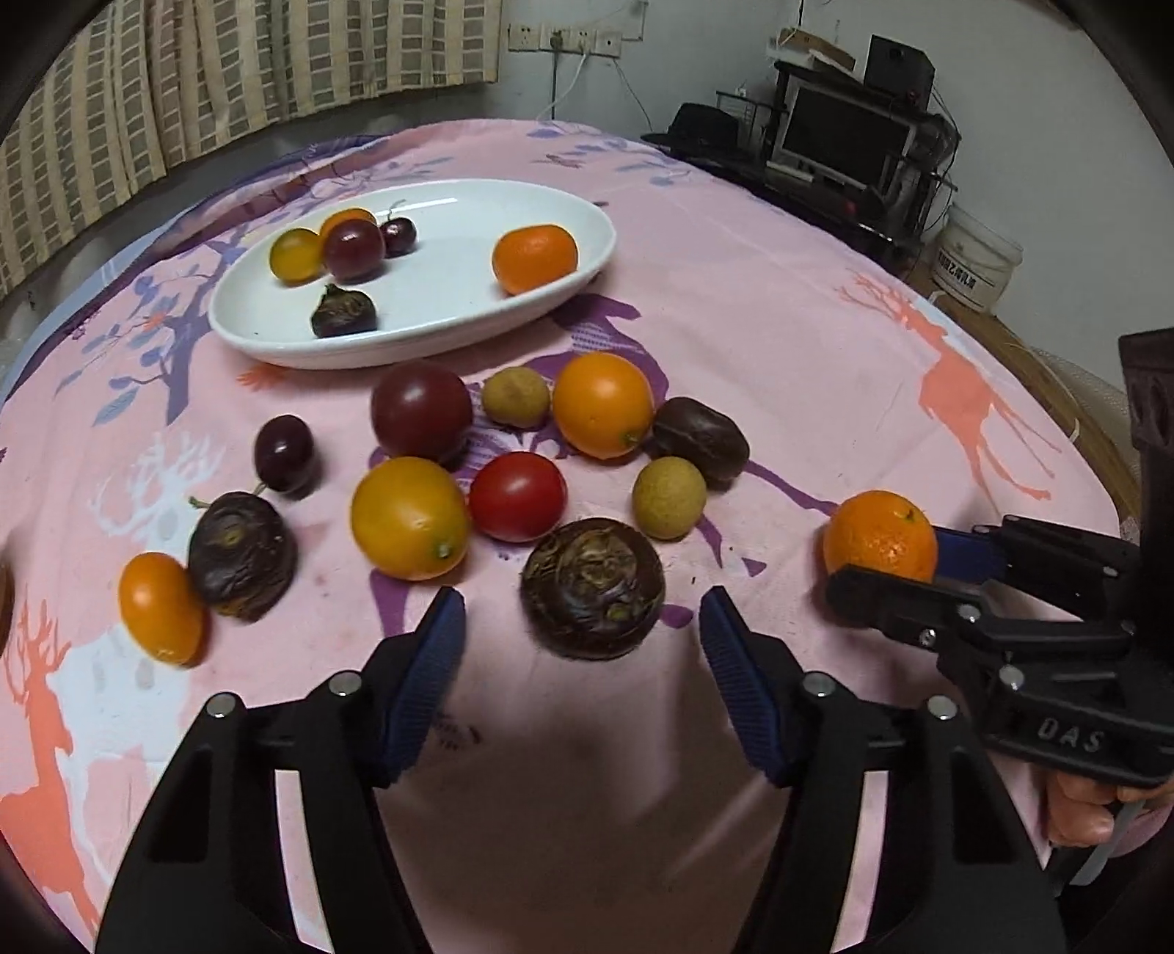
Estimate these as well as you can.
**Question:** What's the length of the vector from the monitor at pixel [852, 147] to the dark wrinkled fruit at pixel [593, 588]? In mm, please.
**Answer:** 1533 mm.

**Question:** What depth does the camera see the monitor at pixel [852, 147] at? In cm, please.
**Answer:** 89.3 cm.

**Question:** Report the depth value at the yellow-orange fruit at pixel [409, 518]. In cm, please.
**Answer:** 11.8 cm.

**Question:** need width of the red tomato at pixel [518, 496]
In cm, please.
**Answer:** 3.0 cm.

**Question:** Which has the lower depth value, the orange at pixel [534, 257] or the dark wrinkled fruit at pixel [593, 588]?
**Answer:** The dark wrinkled fruit.

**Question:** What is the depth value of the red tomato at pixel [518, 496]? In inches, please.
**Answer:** 5.3 in.

